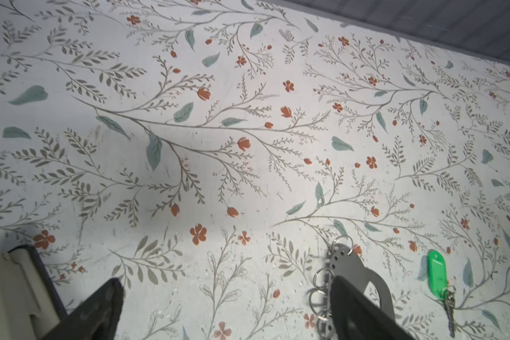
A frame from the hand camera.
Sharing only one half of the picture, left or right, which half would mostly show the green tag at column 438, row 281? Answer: Right
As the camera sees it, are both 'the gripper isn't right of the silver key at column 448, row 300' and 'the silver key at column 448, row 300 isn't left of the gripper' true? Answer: Yes
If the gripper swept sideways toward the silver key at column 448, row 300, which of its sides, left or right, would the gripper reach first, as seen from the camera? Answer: Left
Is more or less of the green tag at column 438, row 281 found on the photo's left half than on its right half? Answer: Less
